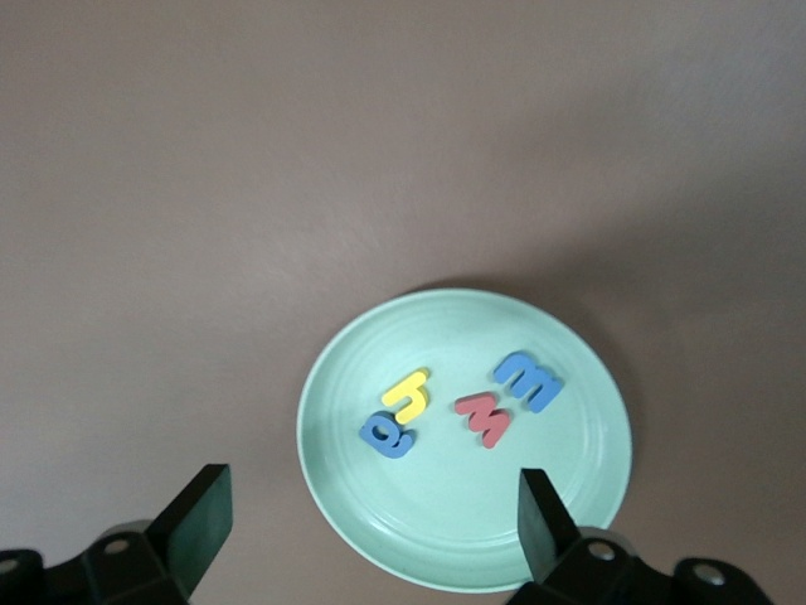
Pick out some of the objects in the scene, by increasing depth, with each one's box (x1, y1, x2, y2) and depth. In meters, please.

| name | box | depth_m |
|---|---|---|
| blue letter | [494, 352, 563, 413] | 0.287 |
| red letter | [455, 392, 510, 449] | 0.300 |
| yellow letter | [382, 368, 429, 425] | 0.304 |
| blue letter | [359, 412, 414, 459] | 0.319 |
| mint green plate | [297, 289, 631, 592] | 0.323 |

